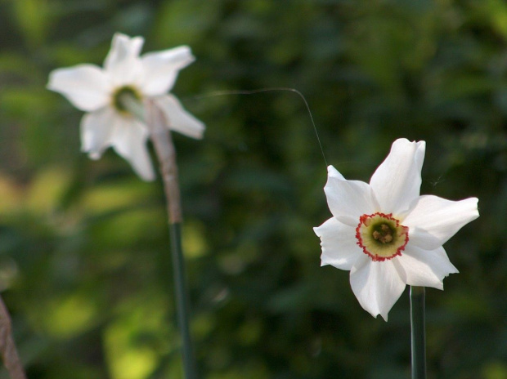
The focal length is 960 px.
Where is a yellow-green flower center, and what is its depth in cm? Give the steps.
Pixel: (381, 236)
Endpoints: (357, 225), (404, 247)
Span in pixels = sqrt((404 - 357)^2 + (247 - 225)^2) = 52 px
Actual span ≈ 1.8 cm
Depth = focal length * actual span / span in pixels = 960 * 1.8 / 52 = 33.2 cm
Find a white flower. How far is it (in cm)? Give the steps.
Pixel: (391, 229)
Endpoints: (368, 310), (415, 142)
Span in pixels = sqrt((415 - 368)^2 + (310 - 142)^2) = 174 px
Actual span ≈ 6.0 cm
Depth = focal length * actual span / span in pixels = 960 * 6.0 / 174 = 33.1 cm
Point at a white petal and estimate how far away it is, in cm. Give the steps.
Pixel: (441, 216)
Endpoints: (402, 221), (477, 211)
Span in pixels = sqrt((477 - 402)^2 + (221 - 211)^2) = 76 px
Actual span ≈ 2.6 cm
Depth = focal length * actual span / span in pixels = 960 * 2.6 / 76 = 32.8 cm
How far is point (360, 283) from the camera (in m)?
0.333
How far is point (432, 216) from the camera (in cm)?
32.6
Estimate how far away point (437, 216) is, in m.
0.325
